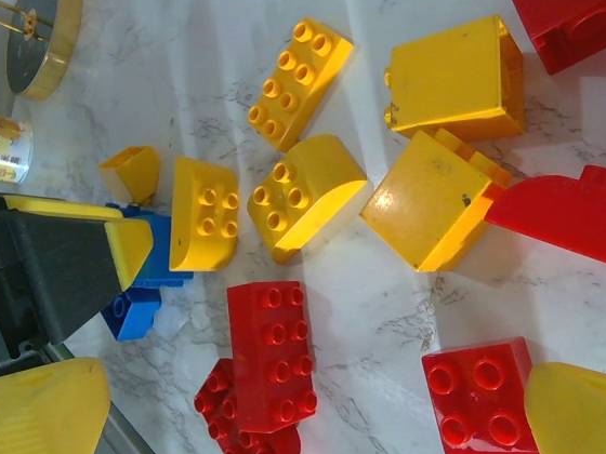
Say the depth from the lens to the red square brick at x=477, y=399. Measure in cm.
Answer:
13.6cm
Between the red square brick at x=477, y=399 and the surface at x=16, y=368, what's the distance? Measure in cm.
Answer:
18.6cm
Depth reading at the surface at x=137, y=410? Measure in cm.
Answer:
29.8cm
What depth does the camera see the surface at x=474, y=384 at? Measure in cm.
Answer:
13.7cm
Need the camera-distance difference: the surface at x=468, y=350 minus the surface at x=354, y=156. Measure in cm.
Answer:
-5.9cm
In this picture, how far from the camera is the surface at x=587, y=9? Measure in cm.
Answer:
11.5cm
